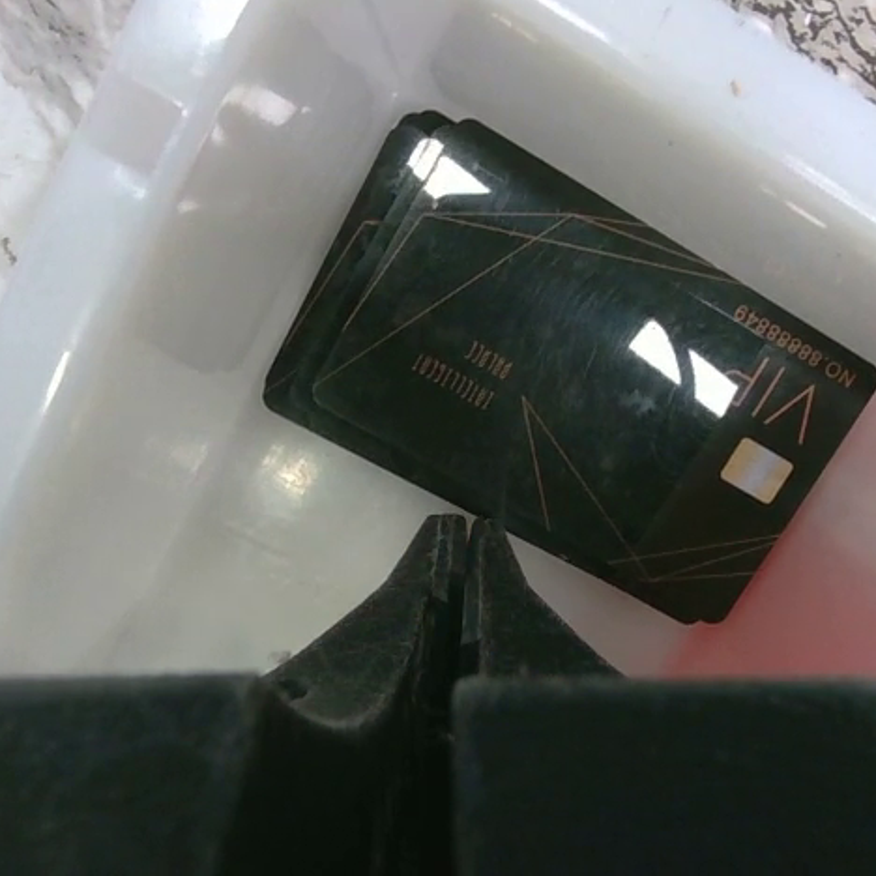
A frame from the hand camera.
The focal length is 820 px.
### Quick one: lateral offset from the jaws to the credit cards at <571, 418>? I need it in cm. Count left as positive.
-1.8

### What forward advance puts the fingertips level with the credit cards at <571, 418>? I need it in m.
0.011

